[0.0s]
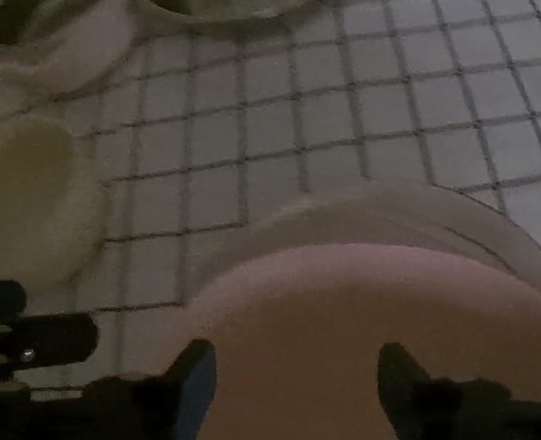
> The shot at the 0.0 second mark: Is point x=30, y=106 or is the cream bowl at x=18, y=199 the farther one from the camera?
Point x=30, y=106
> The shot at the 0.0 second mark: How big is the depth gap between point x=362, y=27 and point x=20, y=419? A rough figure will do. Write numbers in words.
Thirty-two centimetres
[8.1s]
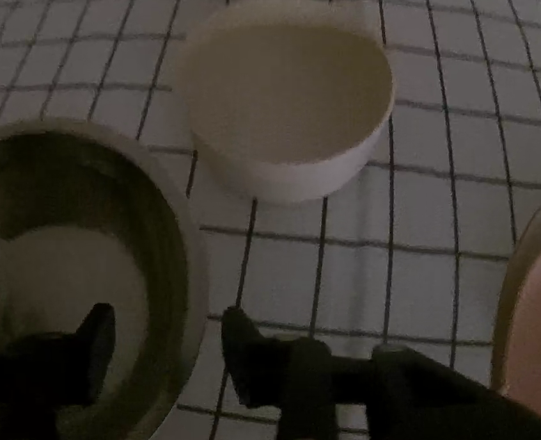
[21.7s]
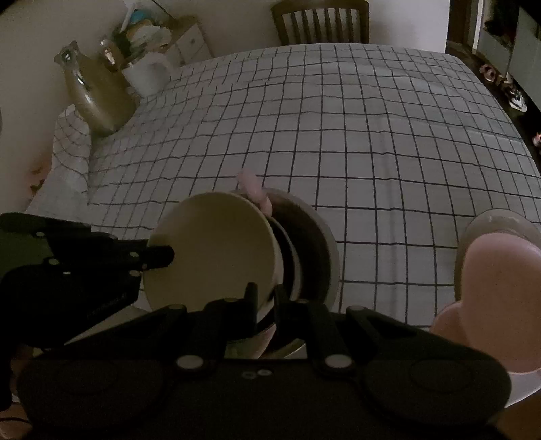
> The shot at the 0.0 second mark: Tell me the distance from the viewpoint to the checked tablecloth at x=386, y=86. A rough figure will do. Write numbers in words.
Thirty-seven centimetres
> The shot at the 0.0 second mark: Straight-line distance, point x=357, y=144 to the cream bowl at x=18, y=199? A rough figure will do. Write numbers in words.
Twenty-one centimetres
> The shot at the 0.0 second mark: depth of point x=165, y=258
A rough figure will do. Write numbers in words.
Thirty-four centimetres
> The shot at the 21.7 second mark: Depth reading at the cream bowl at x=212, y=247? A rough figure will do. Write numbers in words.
Nineteen centimetres
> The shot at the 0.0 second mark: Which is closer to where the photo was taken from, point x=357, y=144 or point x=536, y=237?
Point x=536, y=237
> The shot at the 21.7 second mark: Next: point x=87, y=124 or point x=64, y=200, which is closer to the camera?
Point x=64, y=200
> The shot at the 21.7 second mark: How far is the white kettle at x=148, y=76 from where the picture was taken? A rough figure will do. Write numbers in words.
Fifty-two centimetres
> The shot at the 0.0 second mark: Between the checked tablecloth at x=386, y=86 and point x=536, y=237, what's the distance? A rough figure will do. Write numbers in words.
Fifteen centimetres
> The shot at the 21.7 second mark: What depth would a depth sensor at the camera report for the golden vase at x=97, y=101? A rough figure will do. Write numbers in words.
Forty-seven centimetres
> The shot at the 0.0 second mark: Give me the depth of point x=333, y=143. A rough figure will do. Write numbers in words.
Thirty-six centimetres
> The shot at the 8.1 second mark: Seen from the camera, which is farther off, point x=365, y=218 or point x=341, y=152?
Point x=365, y=218
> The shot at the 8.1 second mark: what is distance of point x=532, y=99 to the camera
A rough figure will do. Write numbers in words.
Twenty-eight centimetres
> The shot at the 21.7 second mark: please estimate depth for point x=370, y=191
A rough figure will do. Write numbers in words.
Thirty-one centimetres
